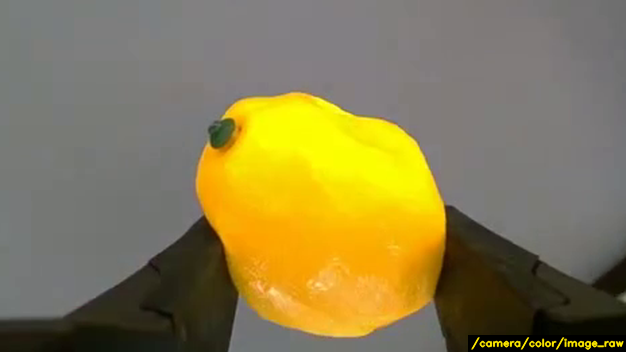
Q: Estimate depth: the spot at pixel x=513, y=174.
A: 0.246 metres.
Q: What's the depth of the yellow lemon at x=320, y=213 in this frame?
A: 0.087 metres.
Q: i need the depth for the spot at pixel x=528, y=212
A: 0.251 metres.
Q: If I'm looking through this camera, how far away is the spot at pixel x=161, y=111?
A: 0.194 metres.
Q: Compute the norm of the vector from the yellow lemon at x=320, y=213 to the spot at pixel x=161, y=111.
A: 0.134 metres.
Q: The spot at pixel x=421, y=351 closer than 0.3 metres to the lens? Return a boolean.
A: True
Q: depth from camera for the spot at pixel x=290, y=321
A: 0.091 metres.
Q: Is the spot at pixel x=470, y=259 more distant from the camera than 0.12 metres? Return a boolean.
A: False
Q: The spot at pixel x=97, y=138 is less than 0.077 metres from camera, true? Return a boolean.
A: False
